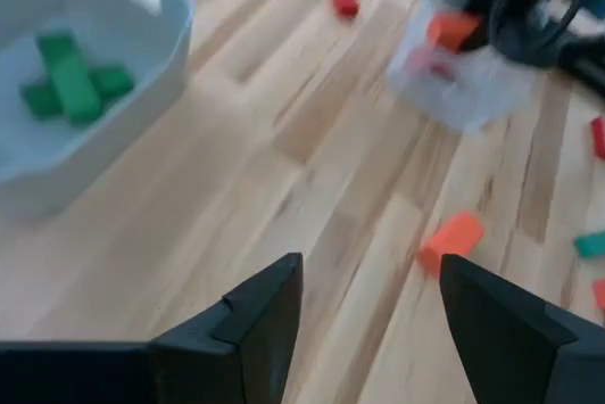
Left or right: which direction should I push the long green block seen at 598,244 to close its gap with the photo's centre line? left
Imagine showing someone this image flipped left-to-right; which object would they see farther left, the long green block seen at 598,244 or the orange block seen at 460,233? the long green block
